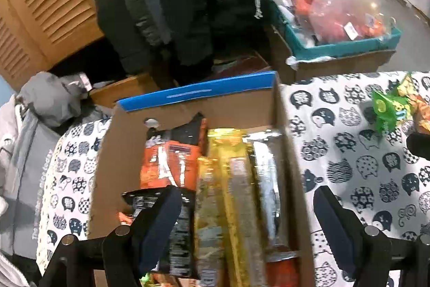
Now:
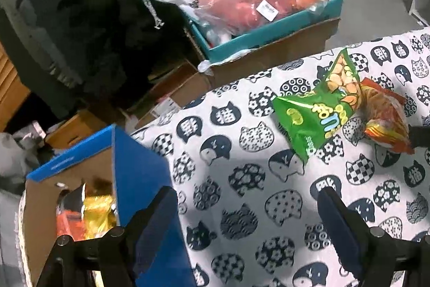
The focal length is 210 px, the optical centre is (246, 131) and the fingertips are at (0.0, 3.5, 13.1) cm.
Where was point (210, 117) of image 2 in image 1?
[319, 95]
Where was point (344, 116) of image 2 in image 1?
[408, 113]
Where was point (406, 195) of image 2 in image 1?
out of view
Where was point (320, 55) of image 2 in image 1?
[389, 73]
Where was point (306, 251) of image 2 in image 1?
[380, 201]
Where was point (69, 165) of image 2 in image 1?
[194, 98]
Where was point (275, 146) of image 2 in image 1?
[361, 125]
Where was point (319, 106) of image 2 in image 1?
[396, 102]
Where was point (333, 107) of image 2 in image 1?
[403, 105]
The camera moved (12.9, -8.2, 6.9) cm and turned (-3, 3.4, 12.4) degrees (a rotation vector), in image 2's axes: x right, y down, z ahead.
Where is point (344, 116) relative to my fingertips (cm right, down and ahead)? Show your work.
In image 1: (408, 113)
Lens distortion: too large to triangulate
Depth ≈ 20.5 cm
Right of the camera ≈ 10.4 cm
Down from the camera ≈ -1.6 cm
Offset = (right, down, depth) - fingertips = (10.4, -1.6, 20.5) - (0.0, 3.5, 13.1) = (10.4, -5.1, 7.4) cm
Between the fingers? no
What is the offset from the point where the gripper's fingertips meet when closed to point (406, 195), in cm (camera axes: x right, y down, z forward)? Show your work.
In image 1: out of view, so can't triangulate
Depth ≈ 19.7 cm
Right of the camera ≈ 20.1 cm
Down from the camera ≈ 8.0 cm
Offset = (right, down, depth) - fingertips = (20.1, 8.0, 19.7) - (0.0, 3.5, 13.1) = (20.1, 4.5, 6.6) cm
Between the fingers? no
